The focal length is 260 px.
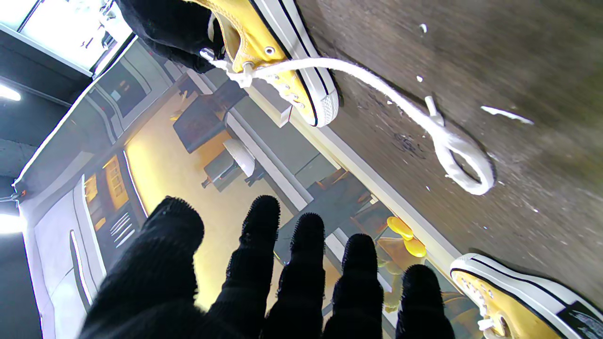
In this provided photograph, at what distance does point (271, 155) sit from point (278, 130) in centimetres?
6.9

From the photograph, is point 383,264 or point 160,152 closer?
point 383,264

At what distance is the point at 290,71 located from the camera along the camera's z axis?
25.9 centimetres

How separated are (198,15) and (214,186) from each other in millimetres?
443

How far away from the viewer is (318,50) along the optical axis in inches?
10.53

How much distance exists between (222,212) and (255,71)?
44.8cm

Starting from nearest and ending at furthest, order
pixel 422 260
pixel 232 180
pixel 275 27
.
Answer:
pixel 275 27 → pixel 422 260 → pixel 232 180

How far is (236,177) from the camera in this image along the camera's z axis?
0.658 meters

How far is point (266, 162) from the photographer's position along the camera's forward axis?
64.1 centimetres

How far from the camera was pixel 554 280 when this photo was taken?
0.660 ft

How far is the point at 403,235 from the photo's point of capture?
48.5 cm

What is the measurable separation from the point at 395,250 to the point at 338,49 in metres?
0.385

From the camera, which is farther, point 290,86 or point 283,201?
point 283,201

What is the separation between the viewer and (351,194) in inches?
21.50

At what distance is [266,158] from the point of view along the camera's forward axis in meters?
0.645

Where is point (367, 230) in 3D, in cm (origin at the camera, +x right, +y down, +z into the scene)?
(15.1, 9.5, 51.3)

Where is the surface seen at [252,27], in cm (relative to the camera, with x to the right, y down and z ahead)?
(-3.5, -13.7, 22.7)

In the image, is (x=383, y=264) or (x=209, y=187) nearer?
(x=383, y=264)

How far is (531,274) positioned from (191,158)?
0.716 metres

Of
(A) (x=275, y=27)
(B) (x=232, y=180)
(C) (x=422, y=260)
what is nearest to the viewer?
(A) (x=275, y=27)

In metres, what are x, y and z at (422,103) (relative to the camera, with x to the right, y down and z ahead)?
(0.088, -0.053, 0.172)

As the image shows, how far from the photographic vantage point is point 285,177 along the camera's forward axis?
614mm
